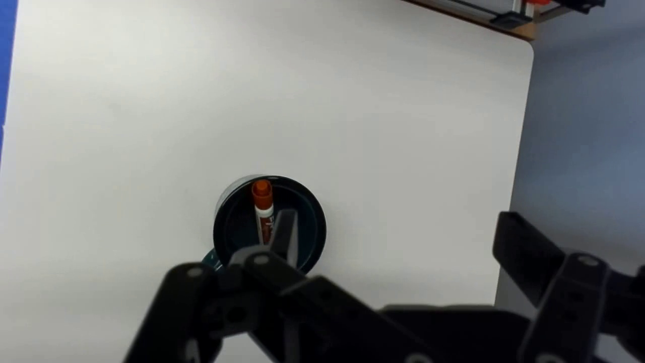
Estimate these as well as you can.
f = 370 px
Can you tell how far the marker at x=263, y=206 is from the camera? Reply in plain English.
Close to 0.335 m.
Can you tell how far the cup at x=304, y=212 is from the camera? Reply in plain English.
Close to 0.361 m.
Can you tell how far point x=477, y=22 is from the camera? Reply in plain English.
Close to 0.512 m.
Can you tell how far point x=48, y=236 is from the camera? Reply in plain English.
Close to 0.363 m.
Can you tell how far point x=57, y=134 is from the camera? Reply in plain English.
Close to 0.359 m.
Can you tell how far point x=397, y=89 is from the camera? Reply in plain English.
Close to 0.469 m.
